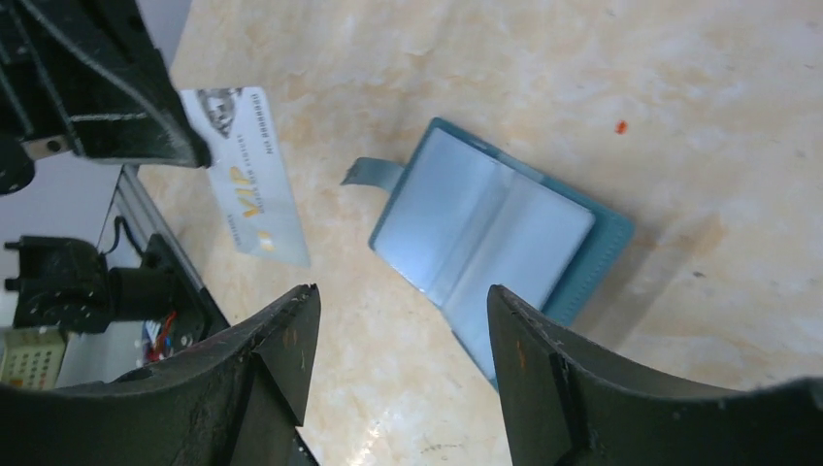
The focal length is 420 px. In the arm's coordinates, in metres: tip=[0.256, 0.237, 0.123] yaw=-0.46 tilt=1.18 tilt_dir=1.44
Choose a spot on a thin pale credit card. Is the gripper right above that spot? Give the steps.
Thin pale credit card: at (230, 114)
Where the gripper would land: (526, 303)
Gap right in the picture ~ -0.067 m
Gap up in the picture ~ 0.076 m
Picture right, in the arm's axes = (cos(yaw), sin(yaw)) = (cos(-0.46), sin(-0.46)) = (0.896, -0.444)
Picture up, in the arm's axes = (-sin(yaw), cos(yaw)) = (0.444, 0.896)
Move = gap right * picture right + gap up * picture up = -0.067 * (0.896, -0.444) + 0.076 * (0.444, 0.896) = (-0.026, 0.098) m
New position = tip + move = (0.256, 0.237) + (-0.026, 0.098) = (0.230, 0.335) m
Distance to move = sqrt((-0.026)**2 + 0.098**2) = 0.101 m
Lined up (within 0.02 m)? 0.101 >= 0.02, so no
